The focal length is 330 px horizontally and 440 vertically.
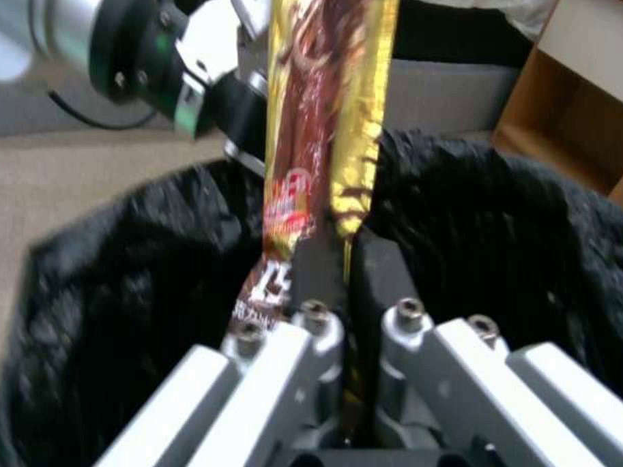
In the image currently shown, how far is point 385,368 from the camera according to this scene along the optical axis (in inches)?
3.53

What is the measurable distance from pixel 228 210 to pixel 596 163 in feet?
4.649

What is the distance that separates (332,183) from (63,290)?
0.103m

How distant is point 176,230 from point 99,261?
3.5cm

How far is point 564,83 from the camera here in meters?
1.186

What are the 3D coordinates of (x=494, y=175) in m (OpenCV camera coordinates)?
(0.109, -0.026, 0.197)

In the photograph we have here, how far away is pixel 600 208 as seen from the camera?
0.549 ft

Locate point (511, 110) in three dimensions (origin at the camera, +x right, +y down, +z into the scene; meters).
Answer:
(0.704, -0.327, 1.163)

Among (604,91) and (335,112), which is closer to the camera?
(335,112)

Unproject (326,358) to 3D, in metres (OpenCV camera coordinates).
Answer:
(0.004, 0.024, 0.086)

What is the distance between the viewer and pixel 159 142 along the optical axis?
34.06 inches

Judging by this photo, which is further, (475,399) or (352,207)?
(352,207)

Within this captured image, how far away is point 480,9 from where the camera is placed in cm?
101.2

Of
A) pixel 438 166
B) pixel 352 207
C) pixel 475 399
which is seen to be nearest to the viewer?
pixel 475 399

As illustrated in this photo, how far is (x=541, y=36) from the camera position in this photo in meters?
1.012

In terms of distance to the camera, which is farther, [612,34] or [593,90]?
[593,90]

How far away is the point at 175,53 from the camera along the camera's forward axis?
0.651ft

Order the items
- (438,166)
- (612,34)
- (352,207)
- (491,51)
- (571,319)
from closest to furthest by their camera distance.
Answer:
1. (352,207)
2. (571,319)
3. (438,166)
4. (612,34)
5. (491,51)

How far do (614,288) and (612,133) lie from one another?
131.6cm

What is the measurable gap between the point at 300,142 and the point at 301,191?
15mm

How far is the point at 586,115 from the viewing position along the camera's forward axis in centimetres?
117.1

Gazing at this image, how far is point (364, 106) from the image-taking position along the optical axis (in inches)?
4.99

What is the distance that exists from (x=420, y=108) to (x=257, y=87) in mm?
1009
